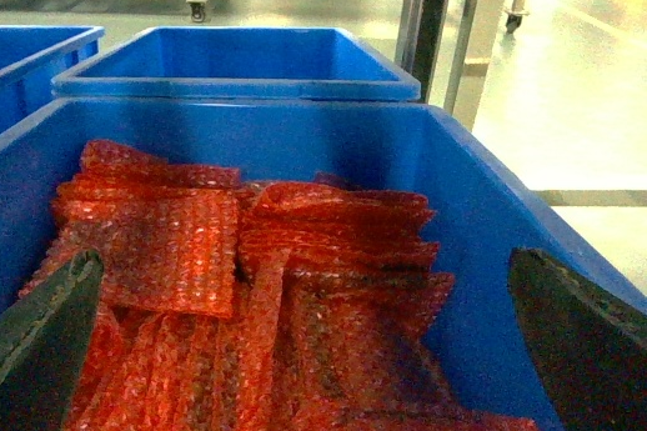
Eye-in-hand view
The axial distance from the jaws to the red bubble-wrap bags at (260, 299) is 5.9 inches.
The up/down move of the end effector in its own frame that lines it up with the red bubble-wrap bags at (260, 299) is 6.4 inches down.
